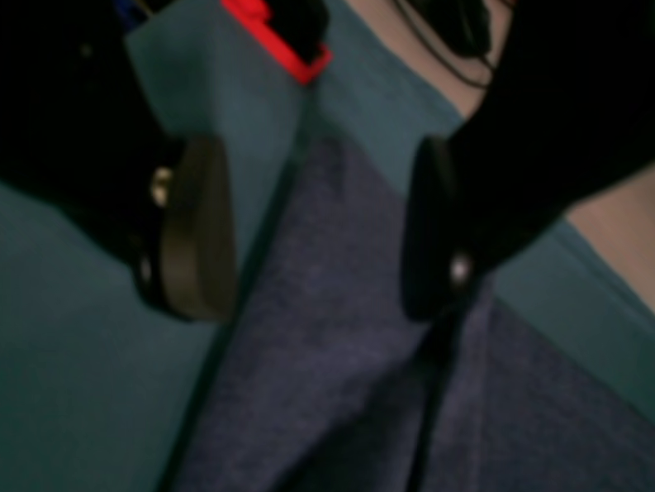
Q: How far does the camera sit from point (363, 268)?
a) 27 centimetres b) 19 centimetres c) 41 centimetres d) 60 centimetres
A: b
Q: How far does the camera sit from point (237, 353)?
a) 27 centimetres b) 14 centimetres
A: b
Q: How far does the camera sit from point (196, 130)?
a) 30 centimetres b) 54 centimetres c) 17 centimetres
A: c
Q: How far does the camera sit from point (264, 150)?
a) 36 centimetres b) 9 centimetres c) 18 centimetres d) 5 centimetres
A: c
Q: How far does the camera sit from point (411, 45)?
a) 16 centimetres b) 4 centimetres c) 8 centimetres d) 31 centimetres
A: d
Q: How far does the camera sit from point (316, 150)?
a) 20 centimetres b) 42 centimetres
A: a
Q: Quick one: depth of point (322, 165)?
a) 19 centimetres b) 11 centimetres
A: a
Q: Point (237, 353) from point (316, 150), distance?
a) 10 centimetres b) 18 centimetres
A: a
